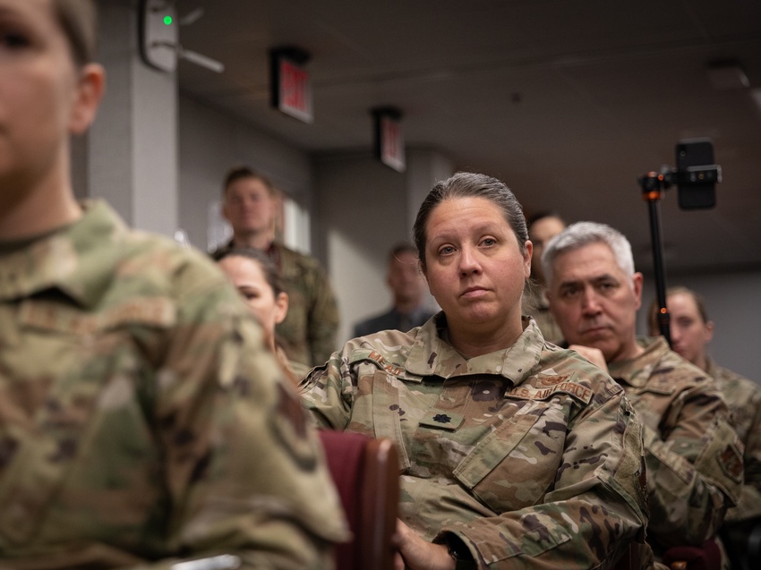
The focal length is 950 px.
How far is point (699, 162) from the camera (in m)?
3.449
